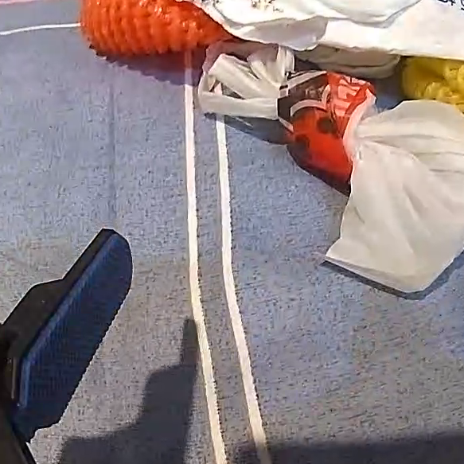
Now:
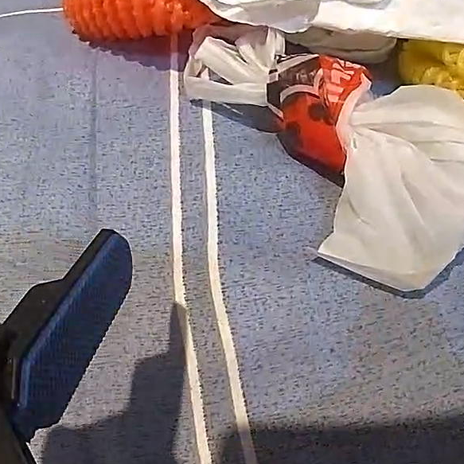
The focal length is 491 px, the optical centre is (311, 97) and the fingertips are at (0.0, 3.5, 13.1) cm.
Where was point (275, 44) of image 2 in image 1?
[285, 61]
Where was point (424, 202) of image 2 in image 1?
[425, 211]
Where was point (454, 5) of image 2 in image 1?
[455, 24]
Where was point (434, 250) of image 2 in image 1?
[433, 255]
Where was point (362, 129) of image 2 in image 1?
[367, 141]
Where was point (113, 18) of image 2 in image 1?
[131, 35]
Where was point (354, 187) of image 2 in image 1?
[360, 195]
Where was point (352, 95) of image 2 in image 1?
[358, 110]
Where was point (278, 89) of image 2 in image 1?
[288, 104]
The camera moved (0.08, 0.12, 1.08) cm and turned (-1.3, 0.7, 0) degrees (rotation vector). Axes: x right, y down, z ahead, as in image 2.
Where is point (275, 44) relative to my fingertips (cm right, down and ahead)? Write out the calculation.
In image 1: (285, 61)
Lens distortion: small
Without the rotation = (285, 61) rotated by (1.3, -0.7, 0) degrees = (279, 50)
Parallax in y = 50 − 44 = 6 px, too small to triangulate
Depth ≈ 17.3 cm
Right of the camera = (x − centre x) × depth ÷ focal length = (275 − 311) × 17.3 ÷ 491 = -1.3 cm
Down from the camera = (y − centre y) × depth ÷ focal length = (44 − 97) × 17.3 ÷ 491 = -1.9 cm
From the fingertips = (right, down, depth) − fingertips = (-1.3, -1.9, 17.3) − (0.0, 3.5, 13.1) = (-1.3, -5.4, 4.2) cm
Between the fingers? no
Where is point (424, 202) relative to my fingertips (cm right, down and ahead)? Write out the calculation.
In image 1: (425, 211)
Lens distortion: small
Without the rotation = (425, 211) rotated by (1.3, -0.7, 0) degrees = (418, 199)
Parallax in x = 418 − 424 = -6 px, too small to triangulate
Depth ≈ 14.0 cm
Right of the camera = (x − centre x) × depth ÷ focal length = (424 − 311) × 14.0 ÷ 491 = 3.2 cm
Down from the camera = (y − centre y) × depth ÷ focal length = (202 − 97) × 14.0 ÷ 491 = 3.0 cm
From the fingertips = (right, down, depth) − fingertips = (3.2, 3.0, 14.0) − (0.0, 3.5, 13.1) = (3.2, -0.5, 0.9) cm
Between the fingers? maybe
